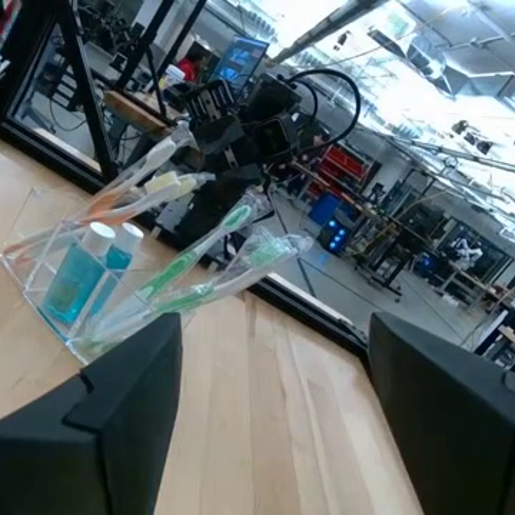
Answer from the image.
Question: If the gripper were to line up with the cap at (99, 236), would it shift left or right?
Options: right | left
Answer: left

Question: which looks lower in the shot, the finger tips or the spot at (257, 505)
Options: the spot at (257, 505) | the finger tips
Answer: the spot at (257, 505)

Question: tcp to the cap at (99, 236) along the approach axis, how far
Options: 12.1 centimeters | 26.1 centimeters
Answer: 26.1 centimeters

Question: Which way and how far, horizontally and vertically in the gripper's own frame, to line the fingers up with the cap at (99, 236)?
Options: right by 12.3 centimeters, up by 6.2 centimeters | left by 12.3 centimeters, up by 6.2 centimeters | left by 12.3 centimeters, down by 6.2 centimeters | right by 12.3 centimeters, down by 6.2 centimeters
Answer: left by 12.3 centimeters, down by 6.2 centimeters

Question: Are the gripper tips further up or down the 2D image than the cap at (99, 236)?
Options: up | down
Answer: down

